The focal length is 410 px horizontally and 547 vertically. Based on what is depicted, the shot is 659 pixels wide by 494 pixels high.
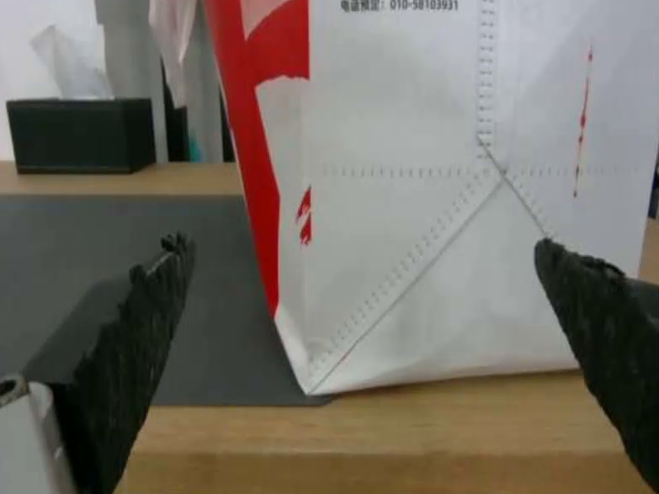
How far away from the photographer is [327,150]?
0.647 ft

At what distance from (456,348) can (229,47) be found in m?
0.169

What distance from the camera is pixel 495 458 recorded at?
0.188 m

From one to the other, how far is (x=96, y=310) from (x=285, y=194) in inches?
5.10

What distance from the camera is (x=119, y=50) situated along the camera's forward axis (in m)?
0.861

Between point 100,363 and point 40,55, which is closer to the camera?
point 100,363

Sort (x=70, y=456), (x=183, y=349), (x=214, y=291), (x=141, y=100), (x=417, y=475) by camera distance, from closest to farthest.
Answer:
(x=70, y=456), (x=417, y=475), (x=183, y=349), (x=214, y=291), (x=141, y=100)

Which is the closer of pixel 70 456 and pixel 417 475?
pixel 70 456

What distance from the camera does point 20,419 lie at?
0.066 metres

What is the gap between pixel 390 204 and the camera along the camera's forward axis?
20.0 centimetres

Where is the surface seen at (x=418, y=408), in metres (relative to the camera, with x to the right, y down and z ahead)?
(0.047, 0.064, 0.214)

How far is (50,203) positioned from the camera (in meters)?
0.555

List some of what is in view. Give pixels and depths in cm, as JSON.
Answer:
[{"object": "black tissue box", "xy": [82, 134], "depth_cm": 70.7}, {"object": "bag", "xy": [465, 166], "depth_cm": 19.8}]

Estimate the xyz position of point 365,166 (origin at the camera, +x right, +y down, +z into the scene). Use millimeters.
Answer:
(18, -29, 197)

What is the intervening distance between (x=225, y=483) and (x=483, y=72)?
191 mm

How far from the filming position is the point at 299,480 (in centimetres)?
19.4

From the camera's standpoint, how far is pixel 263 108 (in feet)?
0.686

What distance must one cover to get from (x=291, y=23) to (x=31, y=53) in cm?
84.8
